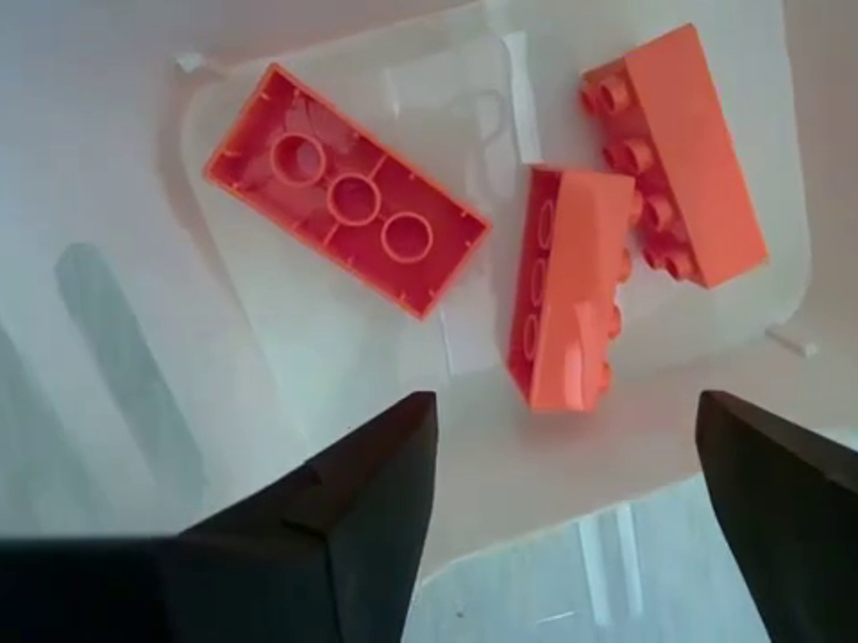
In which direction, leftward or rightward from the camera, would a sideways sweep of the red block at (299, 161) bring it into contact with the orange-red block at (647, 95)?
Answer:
rightward
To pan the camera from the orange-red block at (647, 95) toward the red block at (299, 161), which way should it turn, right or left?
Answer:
left
